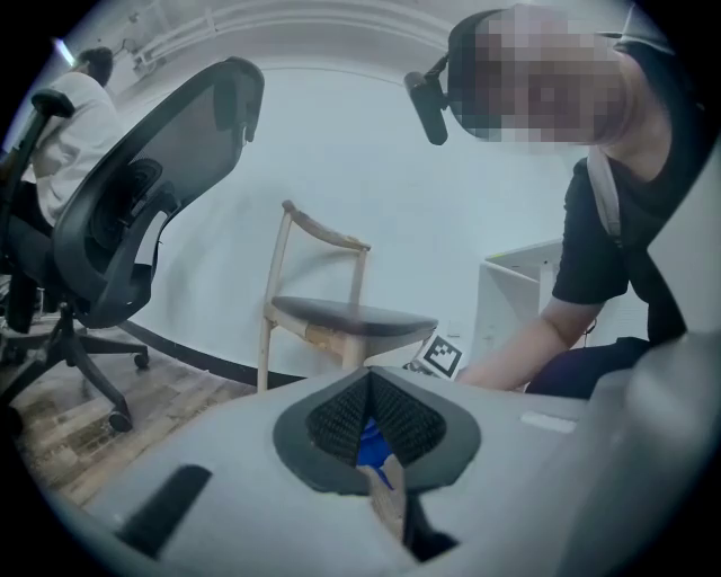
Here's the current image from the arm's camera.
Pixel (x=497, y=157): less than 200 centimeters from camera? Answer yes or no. yes
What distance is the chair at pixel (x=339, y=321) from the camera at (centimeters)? 21.6 centimeters
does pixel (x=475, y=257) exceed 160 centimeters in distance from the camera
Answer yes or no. no
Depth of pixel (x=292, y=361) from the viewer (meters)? 0.645 meters
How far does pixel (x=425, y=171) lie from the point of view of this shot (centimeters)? 82.2 centimeters
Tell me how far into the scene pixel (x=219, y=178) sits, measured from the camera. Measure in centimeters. 51.0 centimeters
